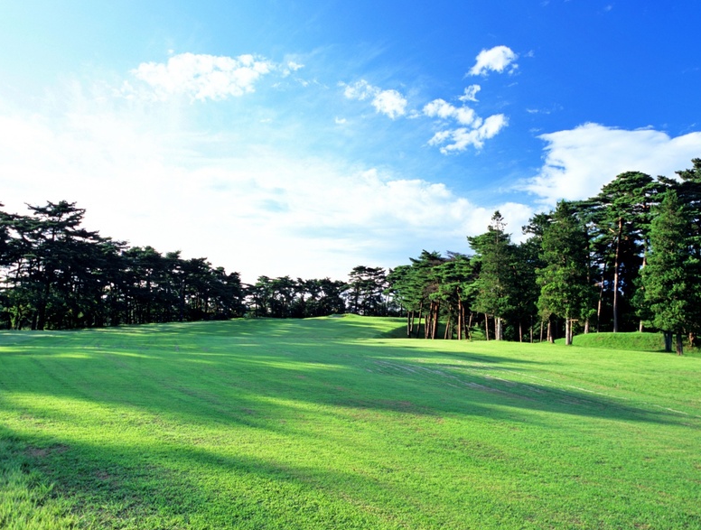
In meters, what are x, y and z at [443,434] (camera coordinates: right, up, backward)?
(1.55, -2.84, -6.30)

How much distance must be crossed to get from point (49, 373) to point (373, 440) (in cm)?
916

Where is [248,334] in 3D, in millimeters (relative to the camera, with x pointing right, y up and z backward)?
(-10207, -7099, -38434)

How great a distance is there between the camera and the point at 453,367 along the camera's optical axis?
1467 cm

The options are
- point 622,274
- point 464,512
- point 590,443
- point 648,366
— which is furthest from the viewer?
point 622,274

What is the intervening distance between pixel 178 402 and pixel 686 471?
8.46m

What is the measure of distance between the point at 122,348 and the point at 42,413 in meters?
13.3

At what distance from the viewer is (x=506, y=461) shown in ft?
17.0

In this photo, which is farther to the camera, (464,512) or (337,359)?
(337,359)

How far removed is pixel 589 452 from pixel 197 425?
240 inches

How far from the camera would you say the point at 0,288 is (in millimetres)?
39427

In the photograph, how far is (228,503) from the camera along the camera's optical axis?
3.60 m

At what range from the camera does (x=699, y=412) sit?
9617mm

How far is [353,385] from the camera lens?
10497 mm

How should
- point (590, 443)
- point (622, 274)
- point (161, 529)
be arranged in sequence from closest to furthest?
point (161, 529) → point (590, 443) → point (622, 274)

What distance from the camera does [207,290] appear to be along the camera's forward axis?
67.9m

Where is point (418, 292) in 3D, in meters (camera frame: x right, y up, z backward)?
(9.45, -3.90, -52.98)

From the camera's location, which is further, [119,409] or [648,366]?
[648,366]

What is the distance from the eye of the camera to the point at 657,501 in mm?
4261

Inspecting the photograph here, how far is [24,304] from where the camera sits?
42.5 metres

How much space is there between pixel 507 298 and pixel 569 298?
5855mm

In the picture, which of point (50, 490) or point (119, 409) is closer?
point (50, 490)

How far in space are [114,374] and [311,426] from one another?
692 cm
